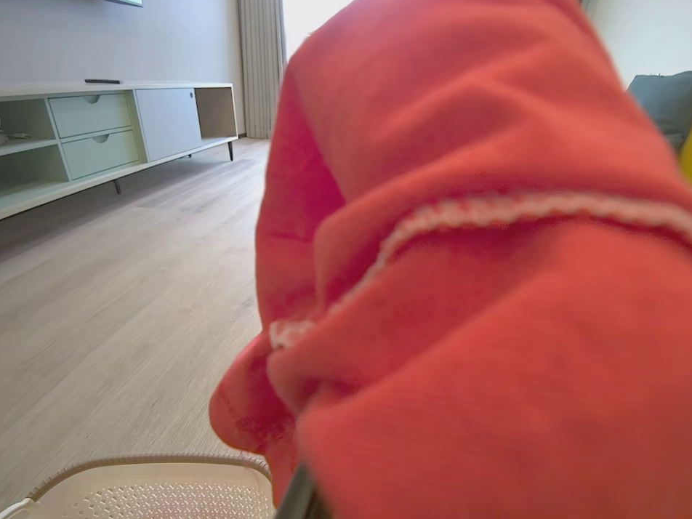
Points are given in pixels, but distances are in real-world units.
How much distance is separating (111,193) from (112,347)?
1252 millimetres

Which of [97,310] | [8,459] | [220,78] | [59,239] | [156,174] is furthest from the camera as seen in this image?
[220,78]

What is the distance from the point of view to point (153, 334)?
930 millimetres

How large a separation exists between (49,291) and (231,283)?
1.606ft

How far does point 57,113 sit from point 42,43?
516mm

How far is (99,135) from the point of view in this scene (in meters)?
1.506

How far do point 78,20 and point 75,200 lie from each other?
804mm

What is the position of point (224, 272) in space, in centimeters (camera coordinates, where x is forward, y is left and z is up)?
(120.4, 37.9, -4.3)

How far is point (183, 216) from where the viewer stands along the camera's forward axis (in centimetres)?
161.9

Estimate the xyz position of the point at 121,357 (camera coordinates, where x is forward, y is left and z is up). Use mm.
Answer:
(862, 495, -218)

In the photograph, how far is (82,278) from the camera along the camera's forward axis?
3.824ft

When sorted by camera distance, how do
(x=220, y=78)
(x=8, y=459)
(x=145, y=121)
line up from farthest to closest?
(x=220, y=78) → (x=145, y=121) → (x=8, y=459)

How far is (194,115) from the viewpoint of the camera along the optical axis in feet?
6.765

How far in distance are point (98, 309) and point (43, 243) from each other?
0.564 m

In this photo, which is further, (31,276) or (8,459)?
(31,276)

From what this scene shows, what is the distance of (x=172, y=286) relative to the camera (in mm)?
1129

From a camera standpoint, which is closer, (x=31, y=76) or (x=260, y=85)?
(x=31, y=76)

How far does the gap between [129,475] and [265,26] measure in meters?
3.452

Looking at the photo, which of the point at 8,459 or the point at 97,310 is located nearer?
the point at 8,459

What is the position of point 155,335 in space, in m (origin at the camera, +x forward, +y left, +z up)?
(0.925, 0.452, -0.183)

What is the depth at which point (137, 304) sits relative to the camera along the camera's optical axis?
1.045 metres

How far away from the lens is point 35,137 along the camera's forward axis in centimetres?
132.6

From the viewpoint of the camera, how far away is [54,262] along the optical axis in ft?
4.087
